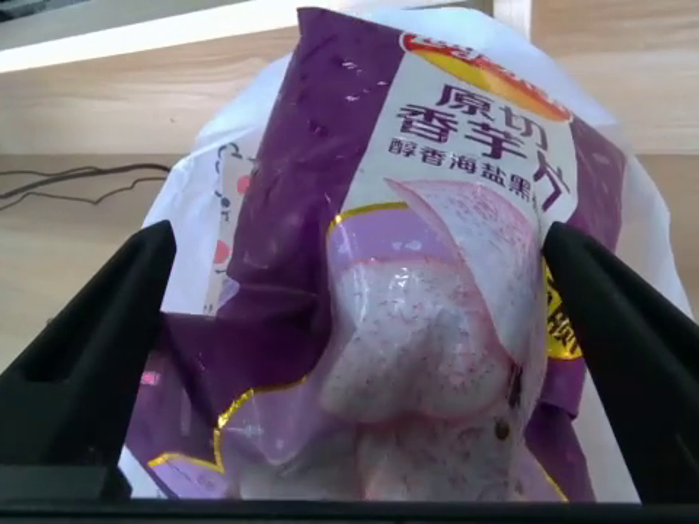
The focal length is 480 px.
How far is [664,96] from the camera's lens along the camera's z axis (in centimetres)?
35.5

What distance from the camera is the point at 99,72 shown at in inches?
22.55

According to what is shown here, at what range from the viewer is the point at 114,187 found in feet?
1.93

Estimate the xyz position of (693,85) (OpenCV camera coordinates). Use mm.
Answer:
(242, -125, 344)

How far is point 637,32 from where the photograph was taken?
13.39 inches

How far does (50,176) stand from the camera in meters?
0.64

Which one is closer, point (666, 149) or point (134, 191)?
point (666, 149)

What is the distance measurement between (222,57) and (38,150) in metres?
0.41

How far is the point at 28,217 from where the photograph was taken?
55.5 cm

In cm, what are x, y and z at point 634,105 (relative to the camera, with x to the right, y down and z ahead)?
(21.4, -11.8, 36.7)

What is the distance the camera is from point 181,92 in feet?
1.81

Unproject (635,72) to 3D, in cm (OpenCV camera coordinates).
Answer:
(20.7, -13.8, 35.4)

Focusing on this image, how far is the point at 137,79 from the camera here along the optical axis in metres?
0.56

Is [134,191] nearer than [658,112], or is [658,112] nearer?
[658,112]

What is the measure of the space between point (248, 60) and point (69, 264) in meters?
0.28

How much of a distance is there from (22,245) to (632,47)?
597 mm

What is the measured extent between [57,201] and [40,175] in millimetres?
111

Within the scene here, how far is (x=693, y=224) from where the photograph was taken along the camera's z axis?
0.35 metres

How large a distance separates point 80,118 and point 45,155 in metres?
0.13
